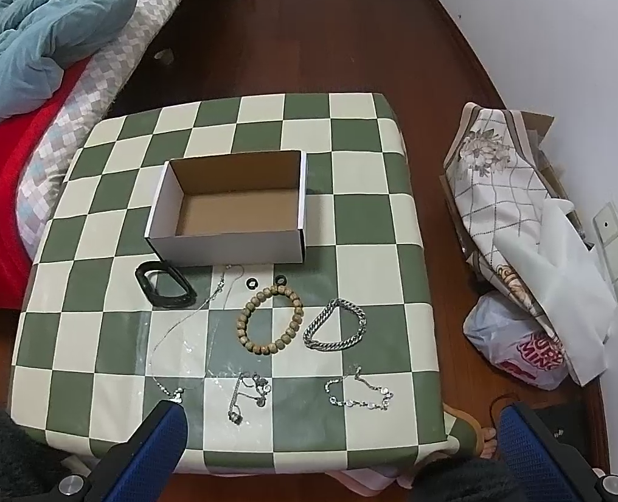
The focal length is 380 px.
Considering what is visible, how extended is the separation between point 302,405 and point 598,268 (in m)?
0.76

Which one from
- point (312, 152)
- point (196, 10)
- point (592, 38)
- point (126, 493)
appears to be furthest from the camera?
point (196, 10)

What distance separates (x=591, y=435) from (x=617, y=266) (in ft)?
1.44

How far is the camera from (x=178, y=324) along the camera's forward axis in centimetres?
42.3

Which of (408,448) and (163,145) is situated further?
(163,145)

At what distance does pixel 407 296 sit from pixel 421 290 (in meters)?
0.02

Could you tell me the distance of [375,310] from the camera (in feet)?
1.39

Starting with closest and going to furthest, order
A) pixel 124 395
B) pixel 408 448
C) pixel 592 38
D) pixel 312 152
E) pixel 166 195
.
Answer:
pixel 408 448 → pixel 124 395 → pixel 166 195 → pixel 312 152 → pixel 592 38

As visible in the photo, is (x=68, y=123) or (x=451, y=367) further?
(x=451, y=367)

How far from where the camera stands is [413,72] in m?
1.42

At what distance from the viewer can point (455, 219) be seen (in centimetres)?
89.7

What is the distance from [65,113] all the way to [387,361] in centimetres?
79.1

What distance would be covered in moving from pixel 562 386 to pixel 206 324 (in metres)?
0.88

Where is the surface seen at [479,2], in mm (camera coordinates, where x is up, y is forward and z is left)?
(1107, 1240, -689)

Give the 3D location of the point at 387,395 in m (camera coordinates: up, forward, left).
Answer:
(-0.153, 0.371, -0.083)

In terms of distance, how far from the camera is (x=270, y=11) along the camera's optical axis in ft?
5.78

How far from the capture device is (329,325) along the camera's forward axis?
41.6cm

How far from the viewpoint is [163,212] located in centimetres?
44.5

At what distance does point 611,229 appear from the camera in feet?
2.19

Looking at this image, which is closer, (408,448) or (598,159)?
(408,448)

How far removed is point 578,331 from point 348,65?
131.6 cm

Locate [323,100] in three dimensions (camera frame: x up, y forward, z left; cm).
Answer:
(26.4, 61.7, -2.2)

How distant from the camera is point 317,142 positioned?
562 millimetres
